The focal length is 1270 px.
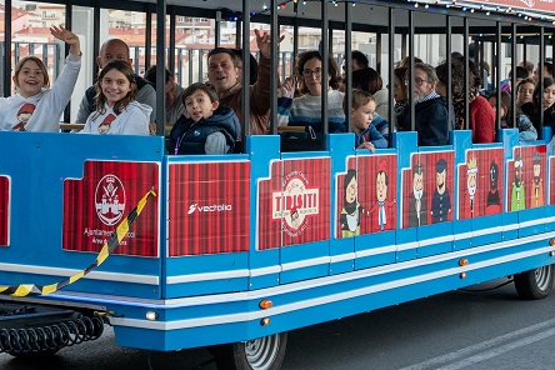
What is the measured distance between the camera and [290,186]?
25.5ft

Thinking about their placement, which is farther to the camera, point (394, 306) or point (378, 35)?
point (378, 35)

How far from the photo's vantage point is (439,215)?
9.48m

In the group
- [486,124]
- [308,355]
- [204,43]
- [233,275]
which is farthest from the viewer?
[204,43]

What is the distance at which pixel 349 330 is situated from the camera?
9.72 meters

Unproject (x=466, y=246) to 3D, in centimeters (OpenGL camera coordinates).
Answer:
(147, -48, -986)

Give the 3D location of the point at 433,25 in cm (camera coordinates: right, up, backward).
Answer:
(139, 143, -1132)

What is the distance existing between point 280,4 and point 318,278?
1.82 m

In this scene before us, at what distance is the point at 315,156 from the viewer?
803 cm

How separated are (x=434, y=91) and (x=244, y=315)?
3.28 metres

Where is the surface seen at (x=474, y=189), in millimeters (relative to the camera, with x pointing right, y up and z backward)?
(1551, -35, -9990)

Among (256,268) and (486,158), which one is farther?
(486,158)

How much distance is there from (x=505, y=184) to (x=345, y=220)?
2.56m

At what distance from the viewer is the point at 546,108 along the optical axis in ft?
37.5

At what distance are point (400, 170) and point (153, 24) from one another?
354 centimetres

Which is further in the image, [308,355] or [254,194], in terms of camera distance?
[308,355]

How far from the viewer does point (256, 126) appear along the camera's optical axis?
331 inches

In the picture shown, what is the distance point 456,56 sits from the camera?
10980mm

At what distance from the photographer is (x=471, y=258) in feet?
32.6

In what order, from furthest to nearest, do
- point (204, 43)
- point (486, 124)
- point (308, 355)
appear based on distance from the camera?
point (204, 43), point (486, 124), point (308, 355)

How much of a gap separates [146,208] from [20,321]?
0.92m

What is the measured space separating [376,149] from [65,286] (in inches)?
101

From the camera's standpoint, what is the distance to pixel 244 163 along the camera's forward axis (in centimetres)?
738
